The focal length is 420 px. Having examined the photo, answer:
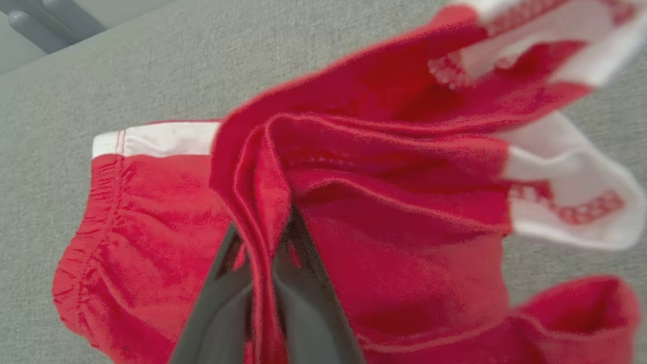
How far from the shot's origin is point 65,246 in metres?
0.24

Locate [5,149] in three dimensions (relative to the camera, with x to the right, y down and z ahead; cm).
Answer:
(-24.5, -2.5, 29.2)

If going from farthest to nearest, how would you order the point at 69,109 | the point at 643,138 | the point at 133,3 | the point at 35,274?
the point at 133,3
the point at 69,109
the point at 35,274
the point at 643,138

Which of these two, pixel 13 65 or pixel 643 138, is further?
pixel 13 65

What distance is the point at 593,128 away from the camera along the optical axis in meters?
0.21

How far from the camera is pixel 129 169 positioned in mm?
238

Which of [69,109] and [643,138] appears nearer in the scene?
[643,138]

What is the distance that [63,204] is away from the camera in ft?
0.84

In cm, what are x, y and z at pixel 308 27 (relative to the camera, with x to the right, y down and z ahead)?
(-0.9, -9.3, 25.9)

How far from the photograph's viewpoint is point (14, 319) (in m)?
0.24

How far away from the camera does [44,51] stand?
63.7 cm

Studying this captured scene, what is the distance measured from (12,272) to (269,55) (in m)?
0.22

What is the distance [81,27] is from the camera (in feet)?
2.02

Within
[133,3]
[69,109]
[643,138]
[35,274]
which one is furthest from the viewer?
[133,3]

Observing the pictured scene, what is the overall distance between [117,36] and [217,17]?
0.10 meters

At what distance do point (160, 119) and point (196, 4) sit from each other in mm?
103

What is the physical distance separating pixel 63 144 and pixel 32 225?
6.0 centimetres

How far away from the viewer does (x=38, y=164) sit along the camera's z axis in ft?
0.90

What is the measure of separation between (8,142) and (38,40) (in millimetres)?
442

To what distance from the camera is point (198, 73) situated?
0.875 feet

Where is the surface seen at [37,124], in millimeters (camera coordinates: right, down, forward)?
(-217, -44, 293)

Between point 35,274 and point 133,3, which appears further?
point 133,3

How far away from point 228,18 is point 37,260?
204 mm
